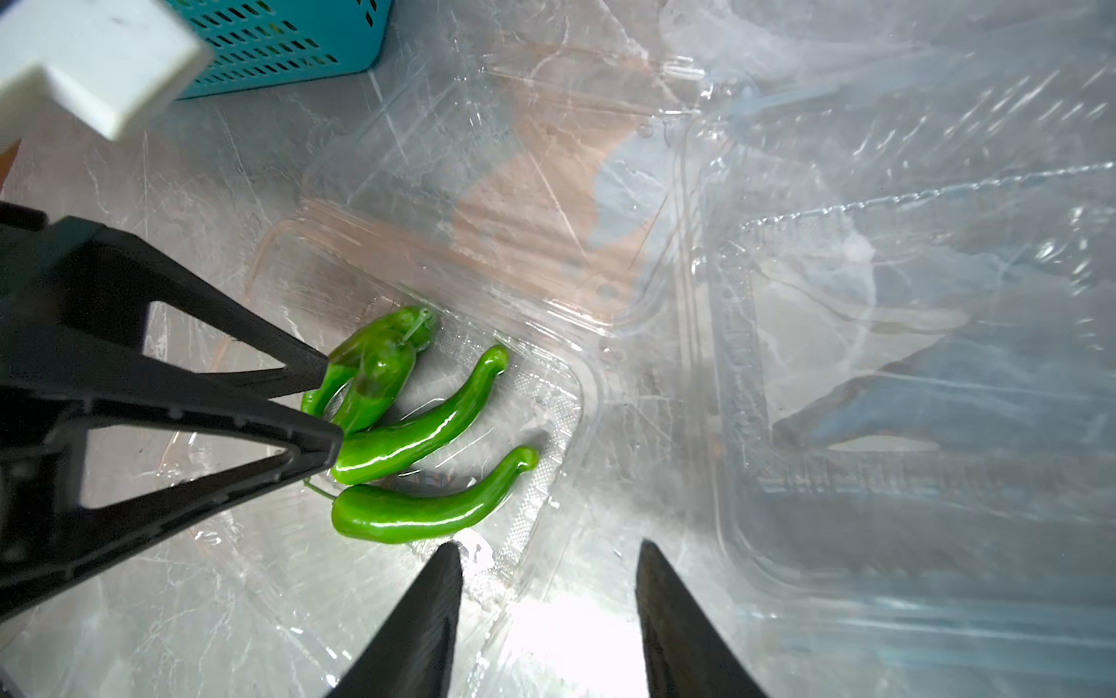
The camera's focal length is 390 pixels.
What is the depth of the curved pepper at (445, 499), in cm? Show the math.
Real span ~ 8.7 cm
Edges: (334, 526), (512, 484)
Apparent span = sqrt((512 - 334)**2 + (526 - 484)**2) = 183 px
Distance from the camera = focal length * real span / apparent span = 390 * 8.7 / 183 = 18.5 cm
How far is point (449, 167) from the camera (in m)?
0.224
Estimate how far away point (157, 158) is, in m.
0.318
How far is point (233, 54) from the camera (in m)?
0.249
